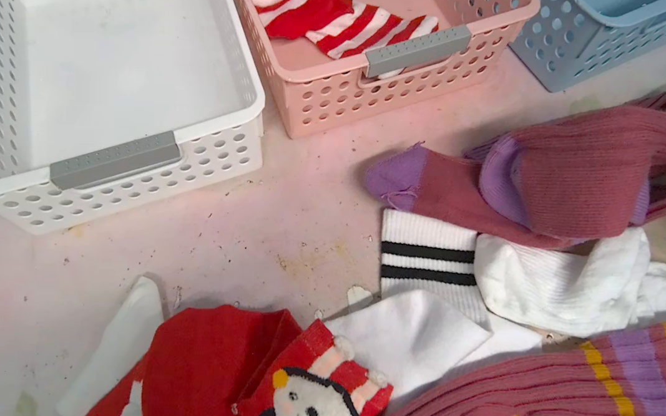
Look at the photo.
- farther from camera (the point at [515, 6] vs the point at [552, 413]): the point at [515, 6]
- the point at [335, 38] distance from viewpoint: 40.0 cm
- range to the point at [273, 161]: 35.5 cm
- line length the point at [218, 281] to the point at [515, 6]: 30.9 cm
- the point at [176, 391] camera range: 23.6 cm
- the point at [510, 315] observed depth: 30.2 cm
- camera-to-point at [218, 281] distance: 30.9 cm
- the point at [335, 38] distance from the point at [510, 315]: 27.1 cm
